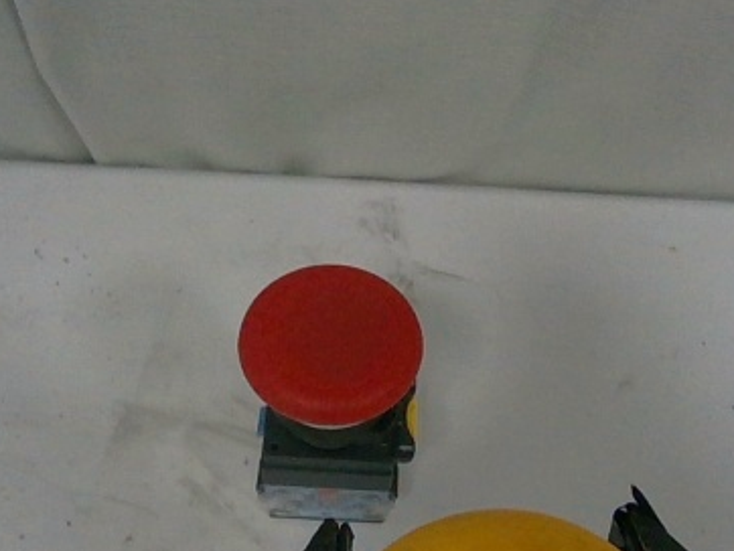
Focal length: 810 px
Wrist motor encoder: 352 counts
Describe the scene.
A red mushroom-shaped push button with a dark base sits on a scuffed white surface, with a plain grey-green cloth behind it. At the bottom edge, a rounded yellow object is partly in view between dark gripper tips.
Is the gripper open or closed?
It looks open.
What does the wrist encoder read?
352 counts
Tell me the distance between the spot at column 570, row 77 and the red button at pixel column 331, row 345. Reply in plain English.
~11.6 cm
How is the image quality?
The image is a little soft and grainy, with dim, even lighting.
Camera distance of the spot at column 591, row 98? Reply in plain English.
The depth is 23.9 cm.
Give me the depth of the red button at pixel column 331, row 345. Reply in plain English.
Maybe 16.4 cm.
